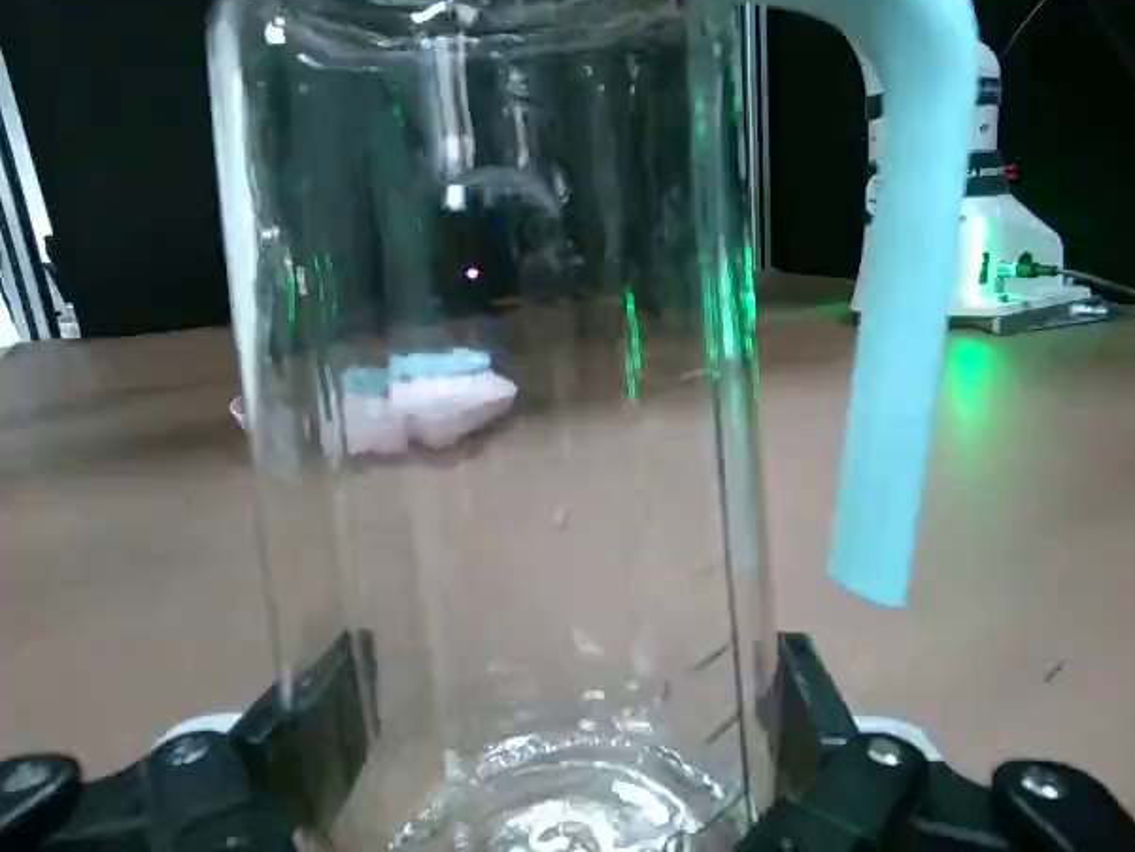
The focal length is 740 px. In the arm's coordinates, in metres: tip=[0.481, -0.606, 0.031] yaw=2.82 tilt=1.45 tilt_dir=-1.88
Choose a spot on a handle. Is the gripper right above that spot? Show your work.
Handle: at (896, 0)
Where the gripper would land: (584, 778)
Error right in the picture ≈ 0.060 m
Error up in the picture ≈ -0.024 m (measured parallel to the ground, though from here the point appears above the landing spot)
Picture right, in the arm's axes = (cos(yaw), sin(yaw)) = (cos(2.82), sin(2.82)) = (-0.949, 0.316)
Picture up, in the arm's axes = (-sin(yaw), cos(yaw)) = (-0.316, -0.949)
Move = error right × picture right + error up × picture up = 0.060 × (-0.949, 0.316) + (-0.024) × (-0.316, -0.949) = (-0.049, 0.042) m
New position = tip + move = (0.481, -0.606) + (-0.049, 0.042) = (0.432, -0.564) m
Length of the move = √((-0.049)² + 0.042²) = 0.065 m
Lined up (within 0.02 m)? 0.065 ≥ 0.02, so no
